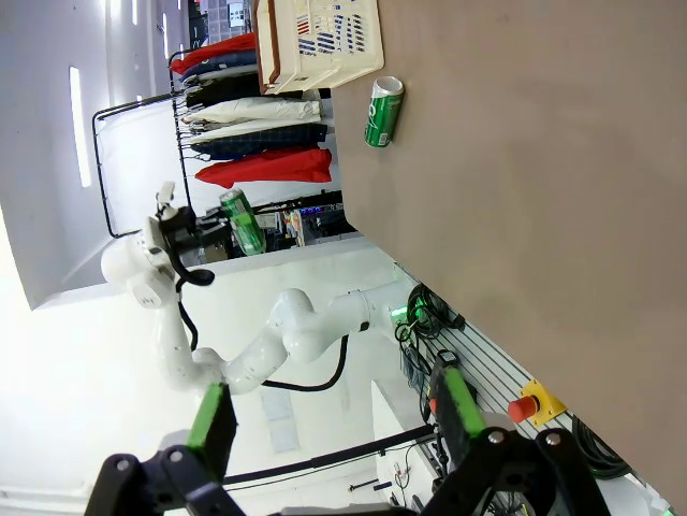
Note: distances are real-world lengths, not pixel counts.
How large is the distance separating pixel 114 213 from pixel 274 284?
144.2cm

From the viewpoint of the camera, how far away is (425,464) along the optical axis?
3.198 feet

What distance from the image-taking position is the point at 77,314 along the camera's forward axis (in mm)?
1841

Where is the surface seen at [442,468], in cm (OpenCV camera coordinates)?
(26.8, 54.7, 92.4)

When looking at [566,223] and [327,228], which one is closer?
[566,223]

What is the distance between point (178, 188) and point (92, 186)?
3.826 ft

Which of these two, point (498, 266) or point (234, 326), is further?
point (234, 326)

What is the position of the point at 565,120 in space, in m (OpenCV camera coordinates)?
(0.209, -0.137, 0.306)

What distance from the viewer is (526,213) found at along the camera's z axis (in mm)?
394

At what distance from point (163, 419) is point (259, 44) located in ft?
7.151

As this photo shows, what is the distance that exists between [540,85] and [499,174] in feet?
0.418

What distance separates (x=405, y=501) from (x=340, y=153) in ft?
3.767

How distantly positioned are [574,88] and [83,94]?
151.70 inches

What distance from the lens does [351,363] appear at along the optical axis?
2479 mm

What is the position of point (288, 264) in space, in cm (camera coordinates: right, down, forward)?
(-30.9, -0.5, 214.0)

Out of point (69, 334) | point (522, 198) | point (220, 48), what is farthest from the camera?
point (69, 334)

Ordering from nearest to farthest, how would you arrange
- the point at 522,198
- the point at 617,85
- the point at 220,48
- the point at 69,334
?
the point at 617,85, the point at 522,198, the point at 220,48, the point at 69,334

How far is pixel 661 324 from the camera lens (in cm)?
23.8

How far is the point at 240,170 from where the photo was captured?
1.928 metres

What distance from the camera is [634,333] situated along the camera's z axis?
268 mm

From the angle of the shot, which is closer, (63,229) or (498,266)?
(498,266)

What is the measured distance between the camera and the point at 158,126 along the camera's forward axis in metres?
2.448

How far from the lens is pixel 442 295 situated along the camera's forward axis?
2.101ft
